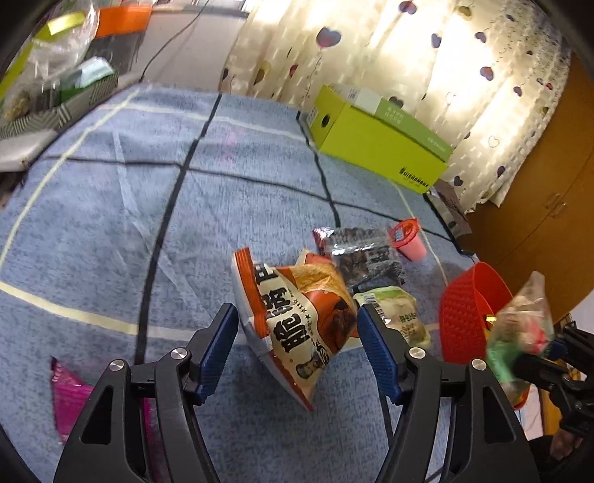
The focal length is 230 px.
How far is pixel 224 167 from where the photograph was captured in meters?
0.22

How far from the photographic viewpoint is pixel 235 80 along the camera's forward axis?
471mm

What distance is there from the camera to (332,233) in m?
0.21

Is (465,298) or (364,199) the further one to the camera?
(364,199)

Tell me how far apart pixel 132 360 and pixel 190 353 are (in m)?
0.06

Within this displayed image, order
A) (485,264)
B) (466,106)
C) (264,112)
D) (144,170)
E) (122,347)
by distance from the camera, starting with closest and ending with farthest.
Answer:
(122,347) → (144,170) → (485,264) → (264,112) → (466,106)

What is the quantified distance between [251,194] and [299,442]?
0.21 metres

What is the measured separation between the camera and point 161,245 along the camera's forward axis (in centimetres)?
14.3

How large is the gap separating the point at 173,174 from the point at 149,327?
143mm

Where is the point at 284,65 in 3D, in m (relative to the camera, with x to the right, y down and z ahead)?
(-0.026, -0.467, 0.440)

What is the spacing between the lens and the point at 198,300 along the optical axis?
0.438 ft

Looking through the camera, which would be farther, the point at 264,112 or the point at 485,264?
the point at 264,112

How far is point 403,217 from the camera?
12.46 inches

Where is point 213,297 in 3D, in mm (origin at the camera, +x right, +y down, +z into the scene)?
(-53, 31, 139)

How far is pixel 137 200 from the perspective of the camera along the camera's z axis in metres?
0.15

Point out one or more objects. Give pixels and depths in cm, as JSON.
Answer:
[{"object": "orange snack bag", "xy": [297, 308], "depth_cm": 10.3}]

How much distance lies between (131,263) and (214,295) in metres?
0.06

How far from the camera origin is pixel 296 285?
112 millimetres
